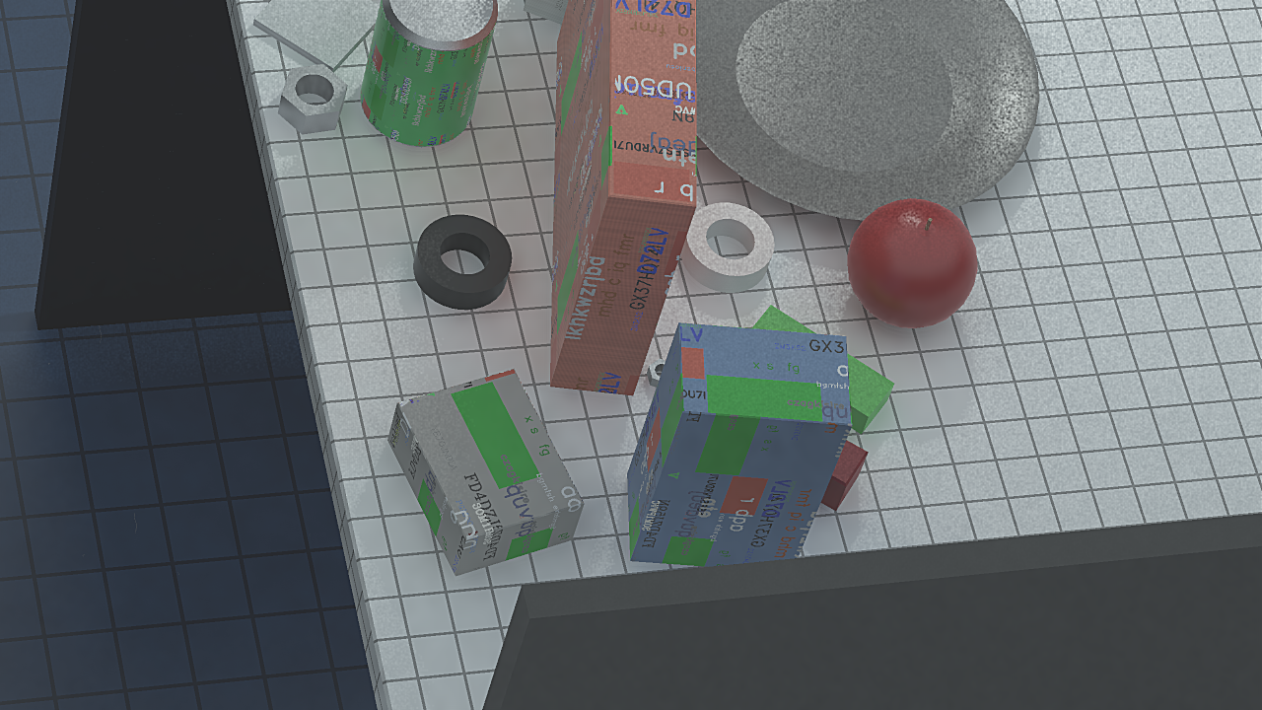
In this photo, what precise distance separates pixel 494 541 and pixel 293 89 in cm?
35.8

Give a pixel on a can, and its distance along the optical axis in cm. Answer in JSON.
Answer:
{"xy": [426, 68], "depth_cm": 282.9}

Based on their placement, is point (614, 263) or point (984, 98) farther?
point (984, 98)

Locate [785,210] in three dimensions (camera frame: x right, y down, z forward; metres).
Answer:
(0.100, -0.094, 2.927)

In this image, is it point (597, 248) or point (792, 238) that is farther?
point (792, 238)

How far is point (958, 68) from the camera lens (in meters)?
3.013

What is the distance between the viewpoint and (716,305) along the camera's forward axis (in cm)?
287.5

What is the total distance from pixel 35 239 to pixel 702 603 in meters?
1.707

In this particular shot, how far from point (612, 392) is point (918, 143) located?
301 millimetres

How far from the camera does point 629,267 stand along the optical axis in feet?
8.886

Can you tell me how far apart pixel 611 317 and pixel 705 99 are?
0.824ft

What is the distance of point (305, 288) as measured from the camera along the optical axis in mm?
2823

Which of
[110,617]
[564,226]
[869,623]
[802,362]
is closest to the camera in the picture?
[869,623]

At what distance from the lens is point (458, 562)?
271.2 centimetres

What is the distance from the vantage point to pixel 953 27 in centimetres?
302.8

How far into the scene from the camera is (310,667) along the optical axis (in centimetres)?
371.6

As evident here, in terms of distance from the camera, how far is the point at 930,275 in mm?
2835

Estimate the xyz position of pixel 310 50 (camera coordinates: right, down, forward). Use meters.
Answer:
(-0.208, -0.197, 2.920)
